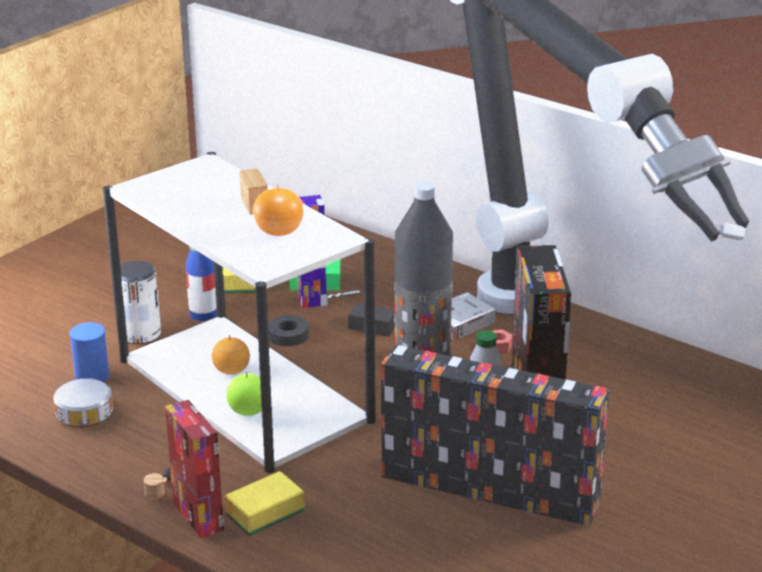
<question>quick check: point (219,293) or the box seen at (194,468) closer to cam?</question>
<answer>the box seen at (194,468)</answer>
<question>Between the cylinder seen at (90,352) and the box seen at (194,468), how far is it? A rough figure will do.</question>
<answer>approx. 0.4 m</answer>
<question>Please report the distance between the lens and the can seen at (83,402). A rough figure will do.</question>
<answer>approx. 2.3 m</answer>
